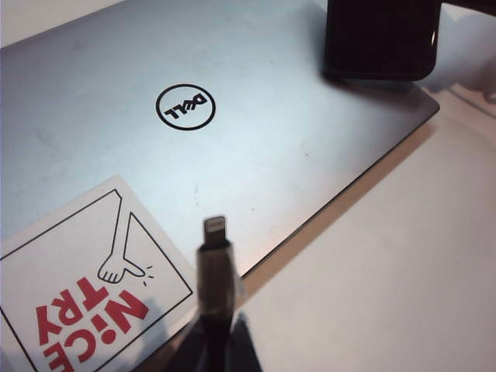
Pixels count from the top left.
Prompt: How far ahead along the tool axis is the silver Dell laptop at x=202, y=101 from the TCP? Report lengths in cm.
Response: About 18.0 cm, forward only.

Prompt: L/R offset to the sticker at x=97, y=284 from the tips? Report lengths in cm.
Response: My estimate is 7.3 cm left.

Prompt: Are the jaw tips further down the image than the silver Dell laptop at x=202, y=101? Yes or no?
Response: Yes.

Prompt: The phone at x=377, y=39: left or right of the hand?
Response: Right, judging by the image.

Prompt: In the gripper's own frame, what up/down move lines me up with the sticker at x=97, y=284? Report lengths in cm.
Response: Go 5.4 cm down.

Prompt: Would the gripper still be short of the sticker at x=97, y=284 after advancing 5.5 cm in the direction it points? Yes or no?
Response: Yes.

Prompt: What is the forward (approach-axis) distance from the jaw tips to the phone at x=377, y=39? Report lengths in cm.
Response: Around 21.6 cm forward.

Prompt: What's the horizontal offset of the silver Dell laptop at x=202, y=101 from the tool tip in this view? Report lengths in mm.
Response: Around 29 mm left.

